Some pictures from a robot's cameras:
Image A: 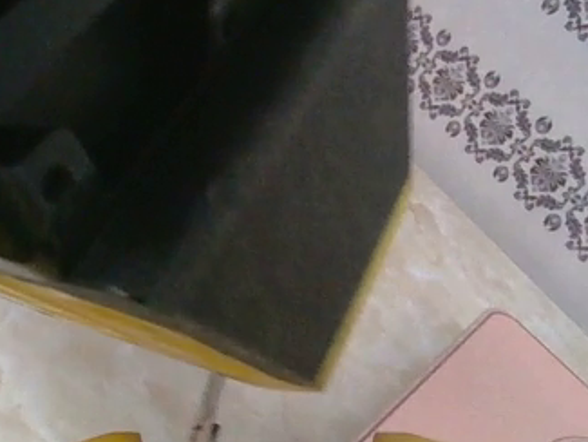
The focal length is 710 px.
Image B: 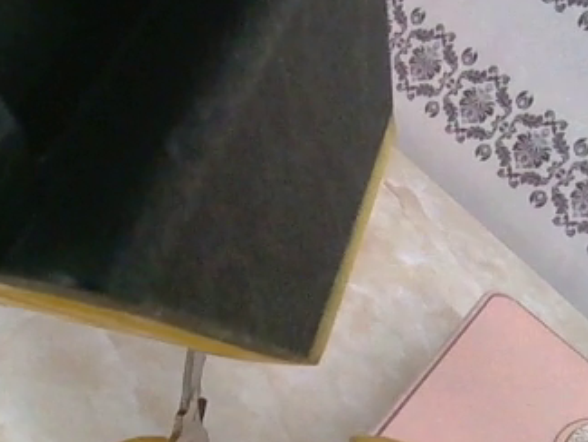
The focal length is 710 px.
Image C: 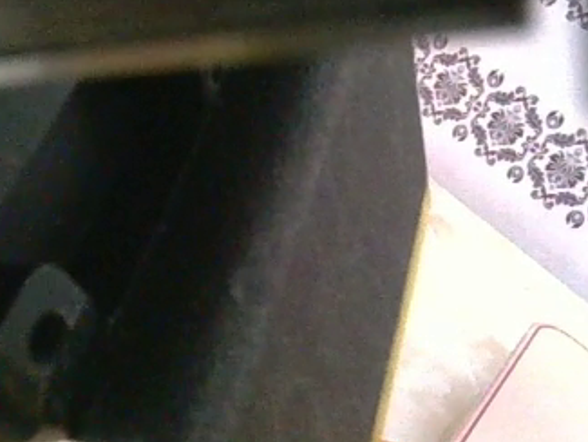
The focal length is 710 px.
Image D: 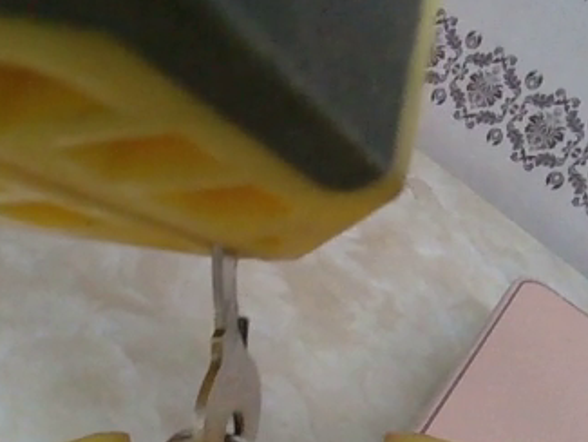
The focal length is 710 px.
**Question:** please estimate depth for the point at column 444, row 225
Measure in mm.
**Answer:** Its depth is about 542 mm.

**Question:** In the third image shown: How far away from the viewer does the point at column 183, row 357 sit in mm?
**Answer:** 51 mm or so.

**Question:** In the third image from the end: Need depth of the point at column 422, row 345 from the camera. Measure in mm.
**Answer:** It's about 457 mm away.

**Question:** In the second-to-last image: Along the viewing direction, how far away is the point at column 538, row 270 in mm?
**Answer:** About 585 mm.

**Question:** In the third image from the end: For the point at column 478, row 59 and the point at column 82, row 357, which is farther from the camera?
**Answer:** The point at column 478, row 59, by depth.

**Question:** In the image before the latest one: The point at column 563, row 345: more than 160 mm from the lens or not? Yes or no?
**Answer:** Yes

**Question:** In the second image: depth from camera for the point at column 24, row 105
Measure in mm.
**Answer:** Roughly 44 mm.

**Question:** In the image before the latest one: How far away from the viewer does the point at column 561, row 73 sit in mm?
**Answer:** The point at column 561, row 73 sits about 567 mm away.

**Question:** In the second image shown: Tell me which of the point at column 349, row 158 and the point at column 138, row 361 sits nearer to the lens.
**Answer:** The point at column 349, row 158 is closest.

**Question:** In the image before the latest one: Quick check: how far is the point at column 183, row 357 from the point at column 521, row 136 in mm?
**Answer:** About 586 mm, straight-line.

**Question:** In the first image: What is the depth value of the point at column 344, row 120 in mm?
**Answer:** It's roughly 78 mm from the lens.

